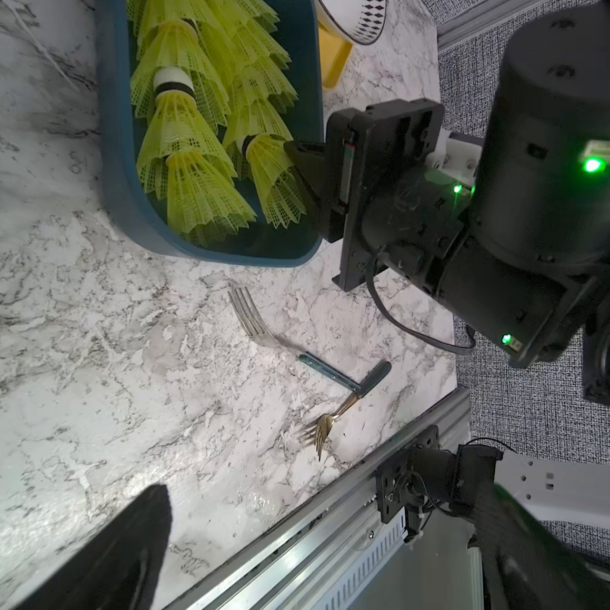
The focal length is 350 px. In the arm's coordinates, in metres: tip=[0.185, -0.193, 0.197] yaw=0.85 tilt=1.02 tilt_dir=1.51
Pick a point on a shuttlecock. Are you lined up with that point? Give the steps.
Shuttlecock: at (175, 49)
Spot straight below the gripper: (68, 409)
Error right in the picture ~ 0.036 m
Error up in the picture ~ 0.213 m
Picture right, in the arm's axes = (cos(yaw), sin(yaw)) = (cos(0.85), sin(0.85)) = (0.660, 0.751)
Picture up, in the arm's axes = (-sin(yaw), cos(yaw)) = (-0.751, 0.660)
Move = error right * picture right + error up * picture up = 0.036 * (0.660, 0.751) + 0.213 * (-0.751, 0.660) = (-0.136, 0.168) m
Goal = tip + move = (0.185, -0.193) + (-0.136, 0.168) = (0.049, -0.025) m
Length of the move = sqrt((-0.136)**2 + 0.168**2) = 0.216 m
Lined up (within 0.02 m)? 0.216 >= 0.02, so no
